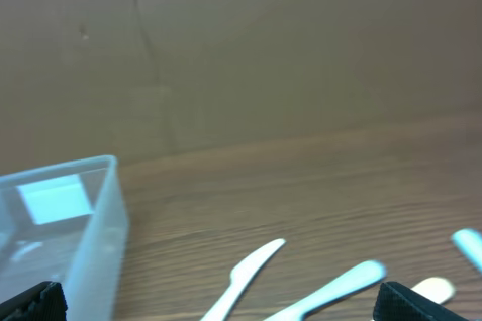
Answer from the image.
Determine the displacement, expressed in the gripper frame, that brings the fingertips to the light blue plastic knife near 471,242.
0.250 metres right, 0.117 metres down, 0.195 metres forward
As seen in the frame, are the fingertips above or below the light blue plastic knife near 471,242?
below
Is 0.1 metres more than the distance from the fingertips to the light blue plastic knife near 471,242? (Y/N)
N
